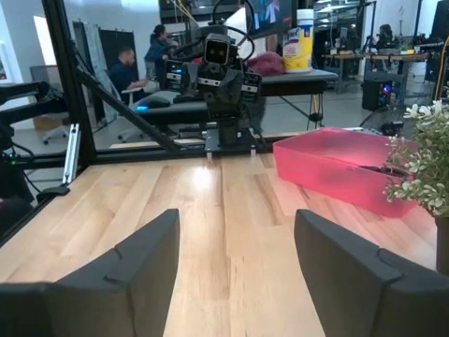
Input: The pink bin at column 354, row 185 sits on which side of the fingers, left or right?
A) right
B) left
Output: A
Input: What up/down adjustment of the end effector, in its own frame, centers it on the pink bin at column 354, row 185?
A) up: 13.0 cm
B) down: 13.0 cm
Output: B
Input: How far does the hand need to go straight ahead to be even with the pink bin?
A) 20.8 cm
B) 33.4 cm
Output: B
